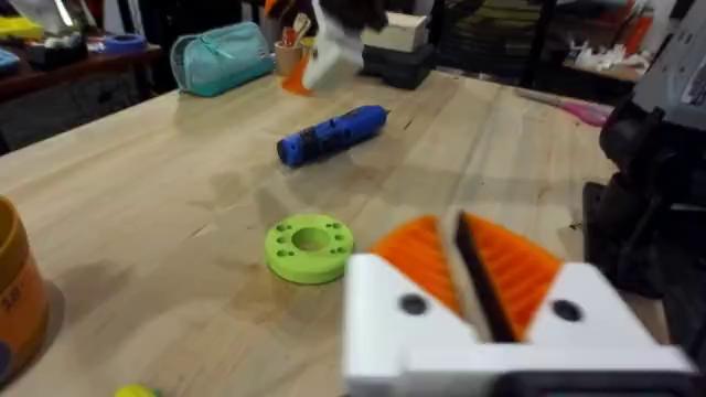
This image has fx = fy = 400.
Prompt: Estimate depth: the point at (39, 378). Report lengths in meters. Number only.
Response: 0.286

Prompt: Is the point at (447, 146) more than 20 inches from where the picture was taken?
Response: Yes.

